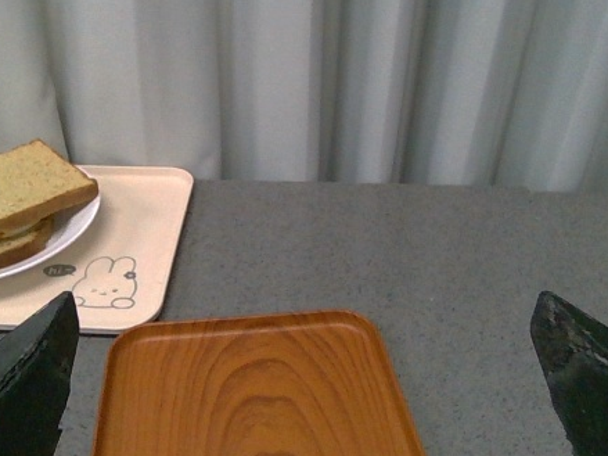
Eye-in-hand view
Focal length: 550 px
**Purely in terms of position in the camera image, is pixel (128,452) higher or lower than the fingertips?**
lower

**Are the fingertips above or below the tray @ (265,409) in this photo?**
above

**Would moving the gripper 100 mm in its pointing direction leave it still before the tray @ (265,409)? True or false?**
true

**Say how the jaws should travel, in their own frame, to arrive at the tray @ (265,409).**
3 mm to the right / 275 mm down / 188 mm forward

